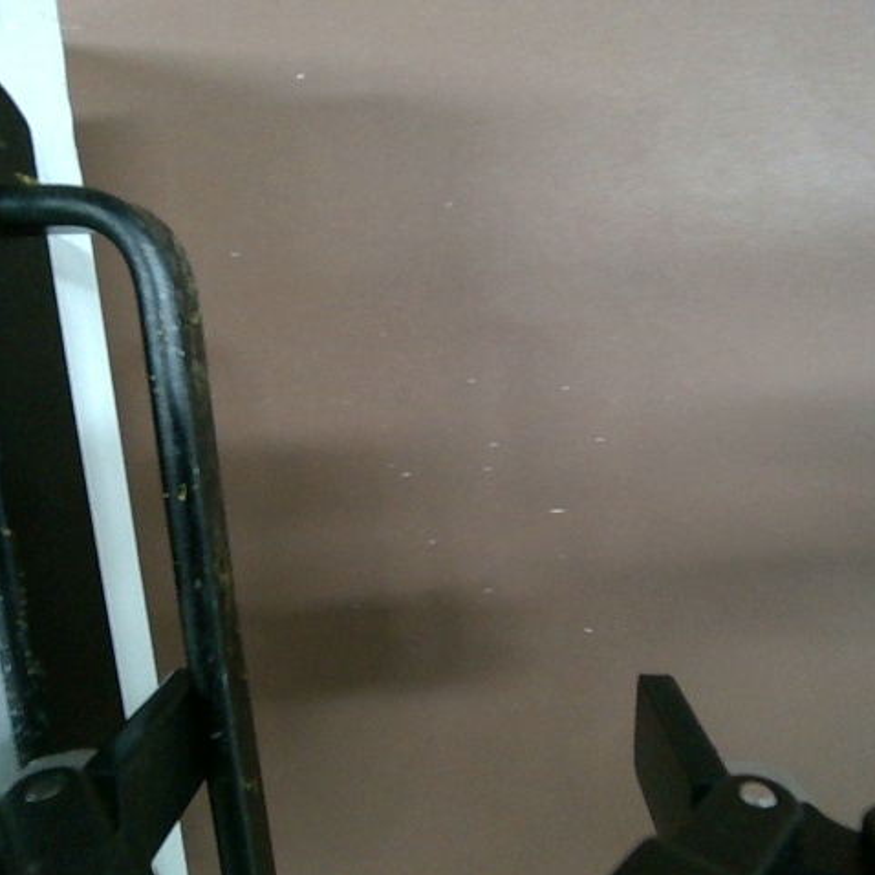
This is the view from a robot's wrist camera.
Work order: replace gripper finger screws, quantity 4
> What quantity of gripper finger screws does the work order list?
4
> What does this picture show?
A worn black bent metal bar stands at the left beside a white strip, in front of a plain brown surface with small pale specks, with black gripper fingers at the bottom.
> Estimate the distance between the fingertips and the handle bar near column 182, row 458. In inches, please. Roughly is fine. Return JSON.
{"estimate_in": 3}
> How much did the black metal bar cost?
The photo can't tell.
